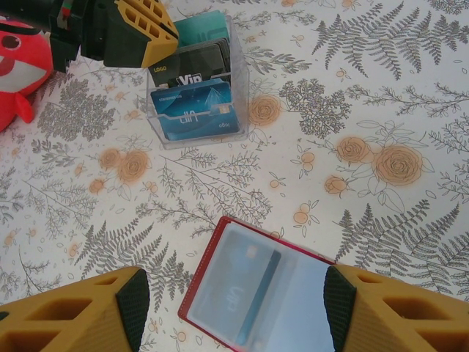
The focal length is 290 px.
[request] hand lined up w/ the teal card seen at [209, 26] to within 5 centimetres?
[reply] no
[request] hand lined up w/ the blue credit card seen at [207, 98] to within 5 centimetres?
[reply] yes
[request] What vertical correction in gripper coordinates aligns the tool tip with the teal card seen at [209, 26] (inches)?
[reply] It's 3.1 inches up in the gripper's frame.
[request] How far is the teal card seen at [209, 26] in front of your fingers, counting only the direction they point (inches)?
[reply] 10.9 inches ahead.
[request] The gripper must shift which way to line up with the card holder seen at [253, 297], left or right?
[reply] Easy: right.
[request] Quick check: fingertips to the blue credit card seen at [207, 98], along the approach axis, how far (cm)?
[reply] Approximately 24.0 centimetres.
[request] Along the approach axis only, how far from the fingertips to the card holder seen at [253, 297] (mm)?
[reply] 111 millimetres or so.
